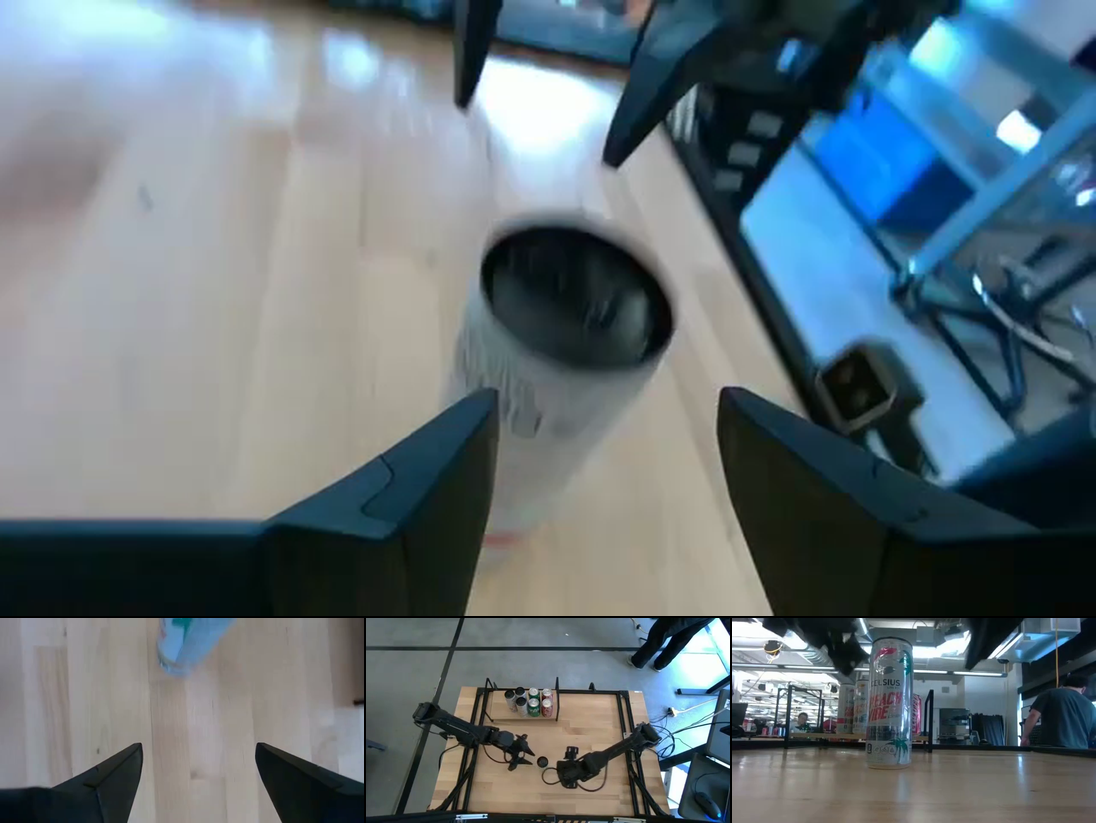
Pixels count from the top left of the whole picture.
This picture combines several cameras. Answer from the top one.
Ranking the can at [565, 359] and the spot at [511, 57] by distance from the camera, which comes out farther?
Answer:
That would be the spot at [511, 57].
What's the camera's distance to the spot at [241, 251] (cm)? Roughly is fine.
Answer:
Depth: 31 cm.
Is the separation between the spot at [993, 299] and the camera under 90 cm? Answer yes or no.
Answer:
no
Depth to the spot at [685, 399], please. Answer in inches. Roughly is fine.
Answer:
The spot at [685, 399] sits about 13 in away.
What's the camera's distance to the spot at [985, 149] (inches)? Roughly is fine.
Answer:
It's about 83 in away.
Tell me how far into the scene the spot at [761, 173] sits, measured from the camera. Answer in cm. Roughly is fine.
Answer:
The camera is 74 cm from the spot at [761, 173].
